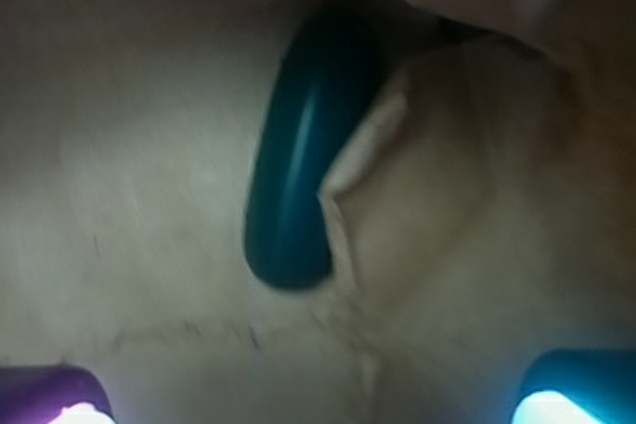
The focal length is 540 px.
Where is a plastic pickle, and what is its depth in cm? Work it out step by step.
Pixel: (302, 166)
Opposite edges: (272, 285), (348, 11)
Span in the image = √((348 - 272)² + (285 - 11)²) = 284 px
Real span ≈ 7.3 cm
Depth = focal length × real span / span in the image = 540 × 7.3 / 284 = 13.9 cm
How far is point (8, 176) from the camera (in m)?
0.14
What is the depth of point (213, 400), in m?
0.14
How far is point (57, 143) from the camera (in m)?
0.14
